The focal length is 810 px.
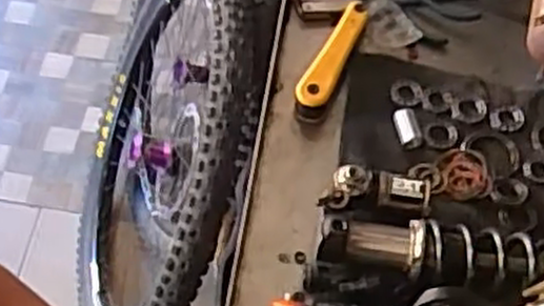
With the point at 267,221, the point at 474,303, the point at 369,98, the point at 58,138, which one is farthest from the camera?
the point at 58,138

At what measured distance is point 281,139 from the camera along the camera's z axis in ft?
2.462

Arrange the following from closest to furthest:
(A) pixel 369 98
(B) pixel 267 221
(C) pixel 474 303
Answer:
1. (C) pixel 474 303
2. (B) pixel 267 221
3. (A) pixel 369 98

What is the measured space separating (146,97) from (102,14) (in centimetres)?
42.5

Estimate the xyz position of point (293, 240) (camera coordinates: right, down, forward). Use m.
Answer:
(0.018, 0.075, 0.688)

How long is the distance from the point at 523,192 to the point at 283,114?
0.226 m

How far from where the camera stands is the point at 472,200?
713mm

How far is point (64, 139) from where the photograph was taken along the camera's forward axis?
5.647 ft

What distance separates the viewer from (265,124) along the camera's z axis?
0.761 m

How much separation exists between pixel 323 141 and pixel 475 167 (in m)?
0.137

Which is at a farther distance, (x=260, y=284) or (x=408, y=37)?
(x=408, y=37)

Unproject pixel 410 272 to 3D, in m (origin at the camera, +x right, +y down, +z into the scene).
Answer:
(0.110, 0.096, 0.643)

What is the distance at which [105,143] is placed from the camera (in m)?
1.618

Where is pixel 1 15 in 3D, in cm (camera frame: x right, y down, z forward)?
(-64.2, -32.5, 192.6)

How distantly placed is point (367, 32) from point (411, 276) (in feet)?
0.889

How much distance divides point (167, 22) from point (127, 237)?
0.408 meters

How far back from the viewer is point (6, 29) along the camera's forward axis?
1888mm

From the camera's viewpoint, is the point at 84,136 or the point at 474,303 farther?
the point at 84,136

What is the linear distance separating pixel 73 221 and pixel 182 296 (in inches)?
24.35

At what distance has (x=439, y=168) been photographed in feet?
2.382

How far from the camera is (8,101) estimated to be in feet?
5.853

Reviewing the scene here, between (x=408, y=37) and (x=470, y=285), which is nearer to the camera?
(x=470, y=285)

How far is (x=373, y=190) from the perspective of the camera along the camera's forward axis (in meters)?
0.679
